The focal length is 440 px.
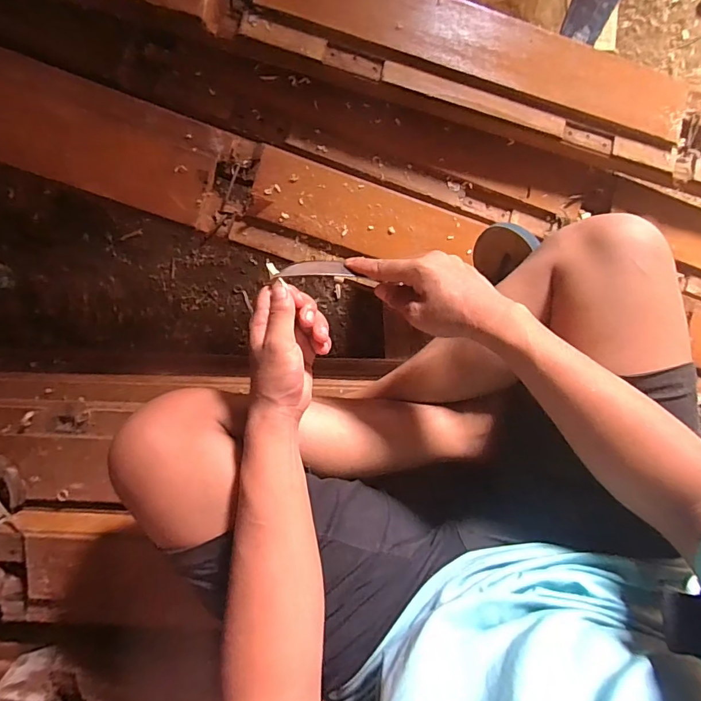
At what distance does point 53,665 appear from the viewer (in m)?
0.618

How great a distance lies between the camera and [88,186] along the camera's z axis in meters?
0.535

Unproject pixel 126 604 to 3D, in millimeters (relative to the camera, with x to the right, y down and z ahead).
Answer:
(-285, 320, 609)

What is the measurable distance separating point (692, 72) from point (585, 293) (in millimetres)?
778

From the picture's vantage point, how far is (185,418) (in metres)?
0.411

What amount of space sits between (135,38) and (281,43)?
21.4cm

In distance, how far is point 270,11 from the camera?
1.654 ft

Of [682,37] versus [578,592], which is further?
[682,37]

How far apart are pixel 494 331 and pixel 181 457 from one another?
0.951ft

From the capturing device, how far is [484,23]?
21.41 inches

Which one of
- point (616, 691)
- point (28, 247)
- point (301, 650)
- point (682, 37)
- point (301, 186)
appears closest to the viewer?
point (616, 691)

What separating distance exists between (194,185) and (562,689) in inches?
23.33

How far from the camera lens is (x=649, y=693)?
0.989 ft

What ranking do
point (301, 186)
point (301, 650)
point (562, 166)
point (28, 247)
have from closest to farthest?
point (301, 650), point (301, 186), point (562, 166), point (28, 247)

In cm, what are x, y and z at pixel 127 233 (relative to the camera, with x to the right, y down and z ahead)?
(-47.4, -25.5, 93.9)

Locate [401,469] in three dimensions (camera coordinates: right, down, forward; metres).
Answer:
(0.056, 0.126, 0.495)

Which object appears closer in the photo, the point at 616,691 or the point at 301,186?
the point at 616,691

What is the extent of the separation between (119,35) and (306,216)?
0.355 metres

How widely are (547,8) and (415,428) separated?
35.33 inches

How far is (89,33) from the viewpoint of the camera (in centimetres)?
57.0

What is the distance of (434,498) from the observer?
585 mm

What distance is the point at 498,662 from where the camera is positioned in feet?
1.089

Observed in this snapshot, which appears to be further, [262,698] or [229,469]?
[229,469]
